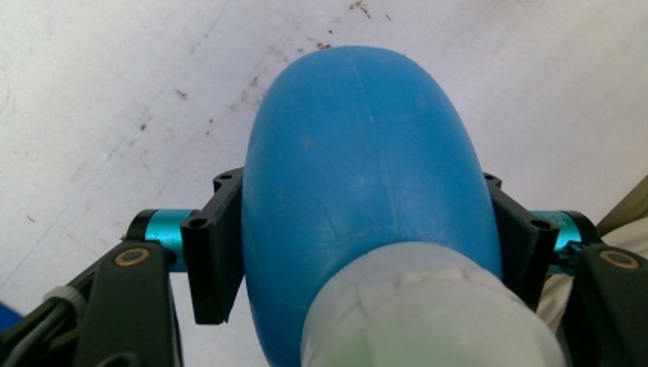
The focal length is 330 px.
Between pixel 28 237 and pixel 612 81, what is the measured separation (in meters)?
0.41

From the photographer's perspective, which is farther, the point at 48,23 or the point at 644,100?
the point at 644,100

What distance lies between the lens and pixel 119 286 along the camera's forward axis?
0.06 meters

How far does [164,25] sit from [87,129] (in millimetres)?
78

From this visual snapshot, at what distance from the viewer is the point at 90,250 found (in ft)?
0.70

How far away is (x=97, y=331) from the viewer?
0.05 metres

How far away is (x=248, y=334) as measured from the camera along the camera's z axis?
23.7 centimetres

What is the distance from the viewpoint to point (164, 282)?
0.212 ft

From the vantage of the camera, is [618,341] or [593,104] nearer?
[618,341]

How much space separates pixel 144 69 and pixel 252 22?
0.233 feet

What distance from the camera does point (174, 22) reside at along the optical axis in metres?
0.19

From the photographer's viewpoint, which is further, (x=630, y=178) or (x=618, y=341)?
(x=630, y=178)

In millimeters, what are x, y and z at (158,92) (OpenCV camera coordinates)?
(-100, -55, 200)

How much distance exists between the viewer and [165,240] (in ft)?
0.27

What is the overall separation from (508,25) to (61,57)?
0.906 ft

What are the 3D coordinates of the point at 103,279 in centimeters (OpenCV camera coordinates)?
(-4.3, 1.9, 6.4)

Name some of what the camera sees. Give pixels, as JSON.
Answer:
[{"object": "rounded blue bottle", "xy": [359, 170]}]

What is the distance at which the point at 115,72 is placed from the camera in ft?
0.64
